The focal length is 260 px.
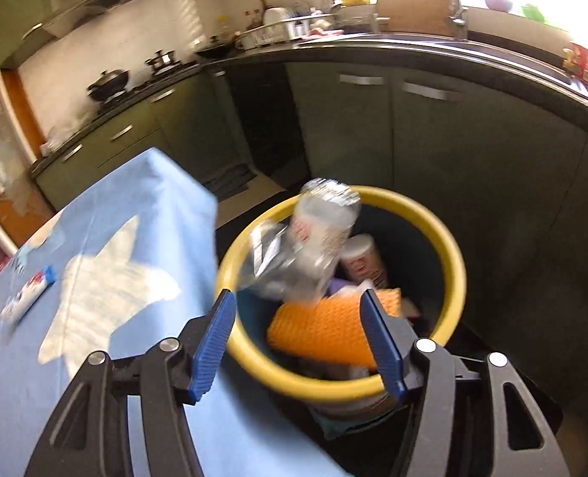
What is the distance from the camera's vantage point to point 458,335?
26.64 inches

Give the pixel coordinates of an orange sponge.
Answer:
(321, 326)

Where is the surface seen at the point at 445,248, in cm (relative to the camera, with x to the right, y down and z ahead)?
(14.0, 1.0, 21.3)

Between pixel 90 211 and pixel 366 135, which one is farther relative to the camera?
pixel 366 135

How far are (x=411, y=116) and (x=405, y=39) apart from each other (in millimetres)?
437

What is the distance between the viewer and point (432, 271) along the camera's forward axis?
236 mm

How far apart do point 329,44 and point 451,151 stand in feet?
1.33

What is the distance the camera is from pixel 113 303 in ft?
0.62

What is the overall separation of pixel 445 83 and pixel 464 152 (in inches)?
5.35

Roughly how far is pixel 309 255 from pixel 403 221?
11.0cm

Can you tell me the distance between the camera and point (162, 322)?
0.561 feet

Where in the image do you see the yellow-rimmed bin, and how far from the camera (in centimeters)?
(454,258), 19.9 centimeters

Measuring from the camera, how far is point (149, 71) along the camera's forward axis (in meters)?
1.38

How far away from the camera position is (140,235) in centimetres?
25.1

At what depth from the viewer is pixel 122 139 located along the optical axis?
3.874 feet

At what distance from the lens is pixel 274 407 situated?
0.21 metres

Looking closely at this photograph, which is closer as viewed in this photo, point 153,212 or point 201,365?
point 201,365

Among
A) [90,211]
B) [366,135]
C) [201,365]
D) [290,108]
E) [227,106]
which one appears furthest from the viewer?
[227,106]

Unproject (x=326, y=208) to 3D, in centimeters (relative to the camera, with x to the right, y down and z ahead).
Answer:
(3.0, -2.8, 24.2)

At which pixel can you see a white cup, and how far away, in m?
(363, 258), 0.298 m

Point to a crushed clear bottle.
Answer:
[321, 233]
